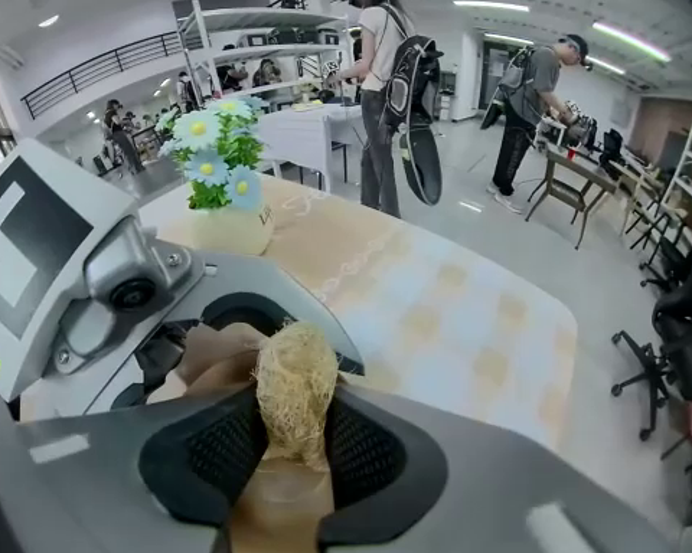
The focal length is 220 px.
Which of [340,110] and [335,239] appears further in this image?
[340,110]

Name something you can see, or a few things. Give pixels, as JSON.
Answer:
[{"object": "straw-coloured fibre scrubber", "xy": [297, 382]}]

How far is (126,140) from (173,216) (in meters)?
4.68

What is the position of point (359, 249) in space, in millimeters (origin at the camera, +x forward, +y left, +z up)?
(270, -17, 33)

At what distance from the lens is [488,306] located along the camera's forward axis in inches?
8.37

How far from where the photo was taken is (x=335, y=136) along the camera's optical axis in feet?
5.84

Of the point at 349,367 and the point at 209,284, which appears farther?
the point at 349,367

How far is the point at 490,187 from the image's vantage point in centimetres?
210.9

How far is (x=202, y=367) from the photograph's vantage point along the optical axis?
6.04 inches

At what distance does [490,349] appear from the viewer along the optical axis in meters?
0.18

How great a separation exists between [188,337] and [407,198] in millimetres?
2109

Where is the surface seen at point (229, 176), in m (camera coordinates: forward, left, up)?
(0.149, 0.091, 0.082)

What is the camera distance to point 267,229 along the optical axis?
0.860 feet

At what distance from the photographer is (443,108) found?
4577mm

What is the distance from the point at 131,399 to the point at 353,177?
2.24 metres

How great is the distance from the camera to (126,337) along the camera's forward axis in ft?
0.22

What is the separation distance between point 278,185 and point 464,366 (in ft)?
1.40

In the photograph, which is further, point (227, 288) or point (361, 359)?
point (361, 359)
